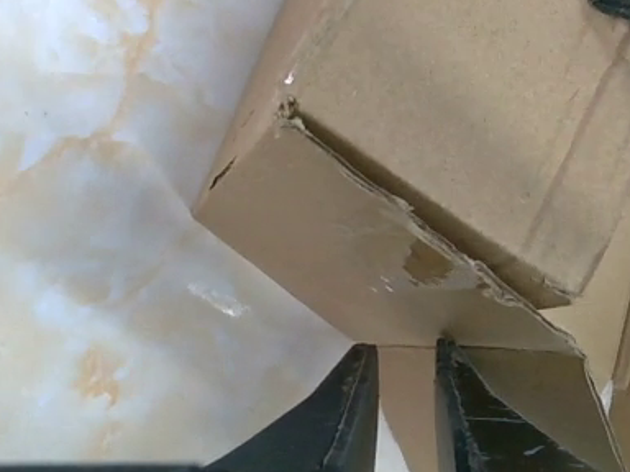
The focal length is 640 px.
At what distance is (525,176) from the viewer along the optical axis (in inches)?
4.02

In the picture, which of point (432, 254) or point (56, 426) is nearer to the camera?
point (432, 254)

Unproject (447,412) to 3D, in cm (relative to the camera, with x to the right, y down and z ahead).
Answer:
(2.2, 3.0, 10.6)

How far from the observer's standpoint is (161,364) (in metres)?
0.177

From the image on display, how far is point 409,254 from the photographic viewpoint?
113mm

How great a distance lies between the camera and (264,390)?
0.184 meters

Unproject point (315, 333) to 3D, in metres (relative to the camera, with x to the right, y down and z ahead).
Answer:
(0.001, 0.029, 0.192)

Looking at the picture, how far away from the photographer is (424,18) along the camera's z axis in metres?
0.100

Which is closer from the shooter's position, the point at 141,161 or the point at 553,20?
the point at 553,20

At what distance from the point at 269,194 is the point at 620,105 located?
6.6cm

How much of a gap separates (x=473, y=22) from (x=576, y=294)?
48 millimetres

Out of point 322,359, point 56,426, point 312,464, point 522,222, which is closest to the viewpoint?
point 312,464

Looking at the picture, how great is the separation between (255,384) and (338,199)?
91 mm

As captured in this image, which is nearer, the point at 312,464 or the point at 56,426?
the point at 312,464

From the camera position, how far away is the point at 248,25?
0.652 feet

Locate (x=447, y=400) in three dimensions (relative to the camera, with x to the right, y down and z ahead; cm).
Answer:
(2.3, 2.8, 10.8)

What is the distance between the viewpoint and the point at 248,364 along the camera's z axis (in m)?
0.184

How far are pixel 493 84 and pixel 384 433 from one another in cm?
12.5

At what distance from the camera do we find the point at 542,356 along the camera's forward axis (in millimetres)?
124

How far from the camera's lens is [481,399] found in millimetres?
102

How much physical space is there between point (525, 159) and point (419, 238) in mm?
22

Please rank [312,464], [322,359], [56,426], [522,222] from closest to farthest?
[312,464], [522,222], [56,426], [322,359]
